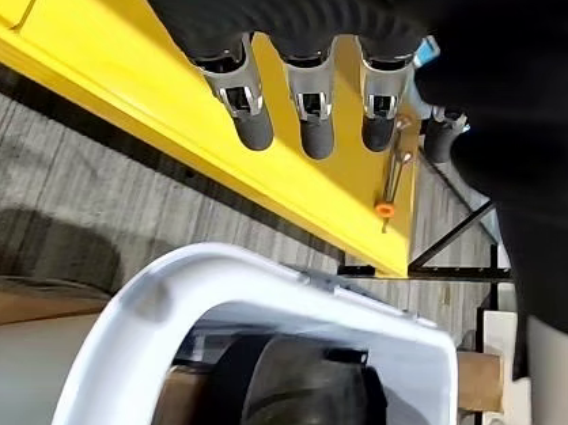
What depth does the camera see the surface at x=178, y=129 at? Measure in inches. No need to be exact. Tell me briefly. 20 inches, roughly.
Pick the nearer of the surface at x=252, y=239 and the surface at x=33, y=166. Answer in a sentence. Pretty sure it's the surface at x=33, y=166.
Find the distance between the surface at x=19, y=69 and the camera. Measure in inches. No need to be exact. Answer in a sentence. The depth is 17 inches.
What is the depth value of the surface at x=33, y=273? Measure in inches. No need to be exact. Tell me briefly. 23 inches, roughly.
Is the surface at x=99, y=399 less than 3 inches away from where the picture was taken? Answer yes or no. no
The surface at x=139, y=363 is how far from the camera? Measure in inches. No need to be exact. Tell me briefly. 6 inches from the camera.
